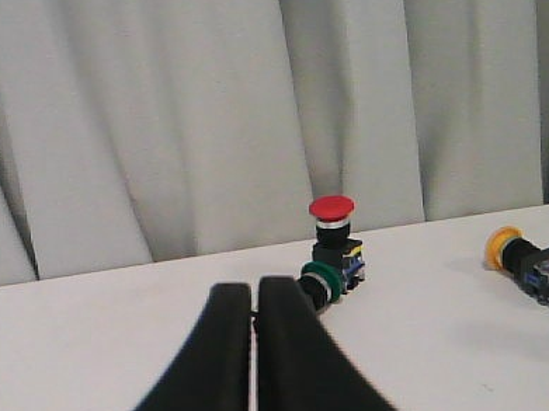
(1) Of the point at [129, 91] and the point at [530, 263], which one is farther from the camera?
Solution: the point at [129, 91]
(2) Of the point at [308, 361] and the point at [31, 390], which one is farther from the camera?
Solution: the point at [31, 390]
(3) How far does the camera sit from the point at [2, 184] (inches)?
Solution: 25.5 inches
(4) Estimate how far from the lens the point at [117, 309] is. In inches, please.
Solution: 24.1 inches
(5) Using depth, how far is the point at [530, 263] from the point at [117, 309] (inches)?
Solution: 13.5 inches
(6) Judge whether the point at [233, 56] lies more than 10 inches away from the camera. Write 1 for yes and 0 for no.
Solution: 1
